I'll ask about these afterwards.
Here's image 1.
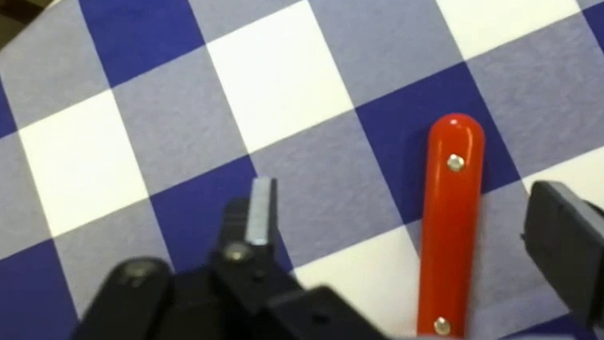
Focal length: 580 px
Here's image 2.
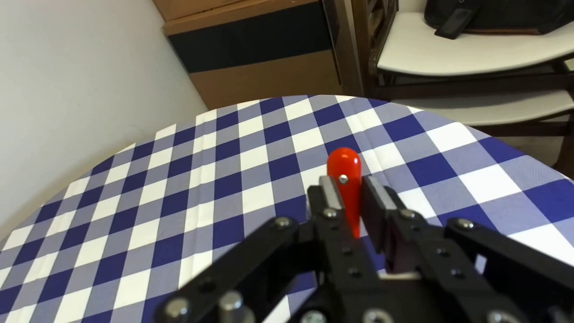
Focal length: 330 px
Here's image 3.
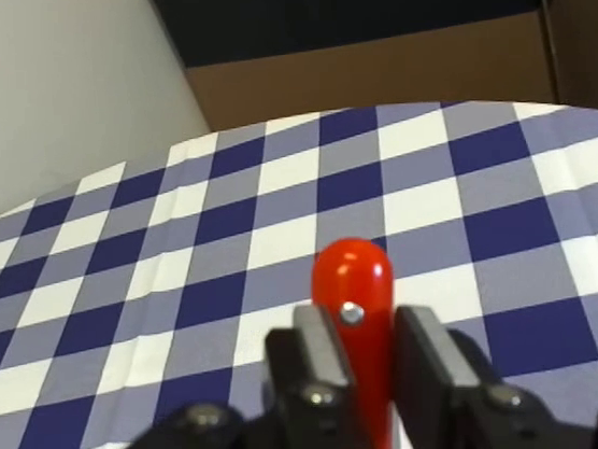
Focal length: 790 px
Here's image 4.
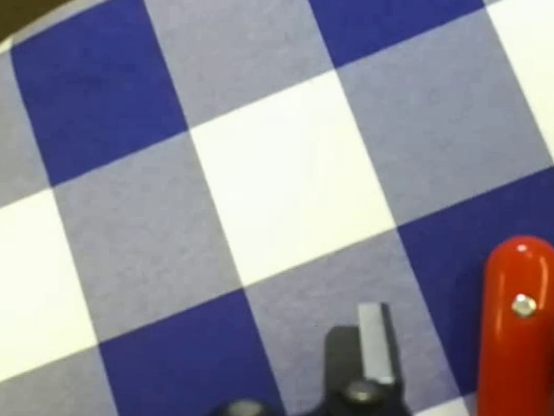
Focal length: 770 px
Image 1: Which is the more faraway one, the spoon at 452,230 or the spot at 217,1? the spot at 217,1
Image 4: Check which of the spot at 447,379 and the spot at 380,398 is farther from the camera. the spot at 447,379
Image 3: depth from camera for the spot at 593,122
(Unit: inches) 19.3 in
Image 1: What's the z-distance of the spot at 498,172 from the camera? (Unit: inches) 7.7 in
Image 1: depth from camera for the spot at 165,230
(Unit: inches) 8.4 in
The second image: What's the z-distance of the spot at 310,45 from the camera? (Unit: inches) 41.1 in
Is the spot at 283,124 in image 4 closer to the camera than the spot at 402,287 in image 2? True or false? false
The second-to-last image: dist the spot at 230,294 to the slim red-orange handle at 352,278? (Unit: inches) 12.4 in
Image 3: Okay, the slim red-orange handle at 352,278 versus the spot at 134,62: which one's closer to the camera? the slim red-orange handle at 352,278
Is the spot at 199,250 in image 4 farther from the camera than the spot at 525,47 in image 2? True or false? false
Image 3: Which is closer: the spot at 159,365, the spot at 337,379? the spot at 337,379
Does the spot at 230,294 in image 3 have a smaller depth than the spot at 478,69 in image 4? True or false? false
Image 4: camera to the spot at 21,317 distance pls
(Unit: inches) 8.1 in
